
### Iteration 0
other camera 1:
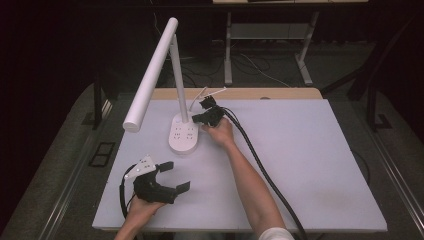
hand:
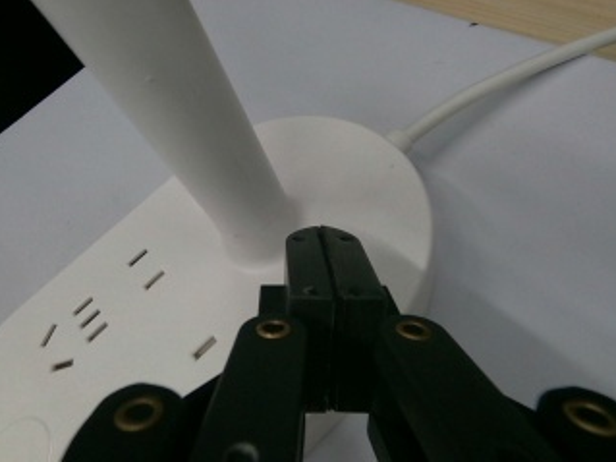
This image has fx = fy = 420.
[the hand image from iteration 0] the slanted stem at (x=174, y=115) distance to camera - 7.8 centimetres

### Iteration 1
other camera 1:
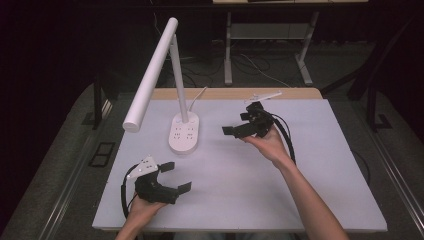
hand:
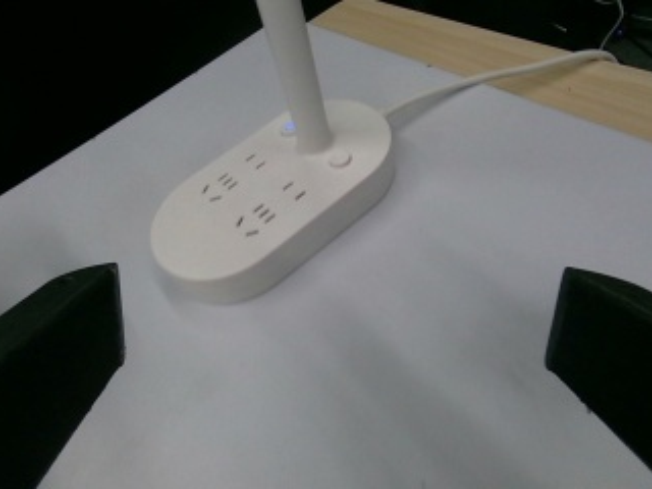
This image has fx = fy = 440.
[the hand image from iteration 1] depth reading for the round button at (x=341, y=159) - 28.7 centimetres
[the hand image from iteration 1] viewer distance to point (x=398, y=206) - 29.6 centimetres
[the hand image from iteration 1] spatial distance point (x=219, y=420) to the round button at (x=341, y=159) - 17.2 centimetres
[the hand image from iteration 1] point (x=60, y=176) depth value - 39.8 centimetres
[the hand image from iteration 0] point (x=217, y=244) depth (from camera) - 13.7 centimetres
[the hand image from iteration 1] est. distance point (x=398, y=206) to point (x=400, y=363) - 10.8 centimetres
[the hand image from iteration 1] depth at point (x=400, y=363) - 23.1 centimetres
